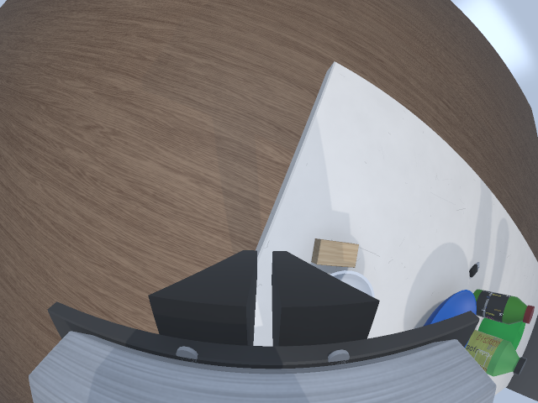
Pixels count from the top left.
fingertip aim correction toward the surface at (372, 330): 13 centimetres to the right, 15 centimetres down.
the block depth along approach from the gripper tips: 9 centimetres.
tool tip to the bottle at (495, 304): 43 centimetres.
TCP centering move for the surface at (402, 278): 17 centimetres to the right, 9 centimetres down.
sideways offset of the block from fingertips: 7 centimetres to the right.
lateral move to align with the plug: 36 centimetres to the right.
the plug forward offset from the jaw tips along the gripper's axis: 13 centimetres.
